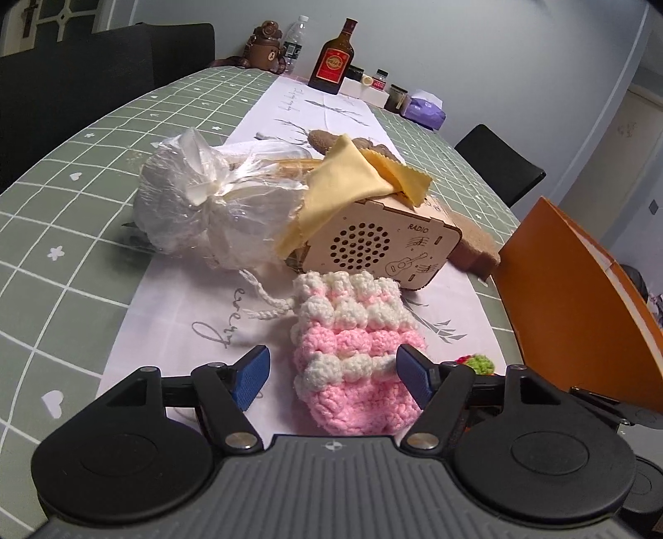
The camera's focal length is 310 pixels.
From where the camera is, is point <325, 253> the more distant one compared to point <501, 103>?

No.

Find the distance between point <359, 59> and the camera.

Depth: 0.894 m.

How far is point <350, 144> from point <501, 103>?

~1.223 m

Is point <352, 42> set back farther from the camera than point <458, 126>?

No.

Distance of point <350, 144> from the lens?

Around 0.195 m.

What's the depth to point <578, 219>?

Depth: 2.011 m.

Distance, point <458, 126> to point <359, 59>?

Close to 0.479 m.

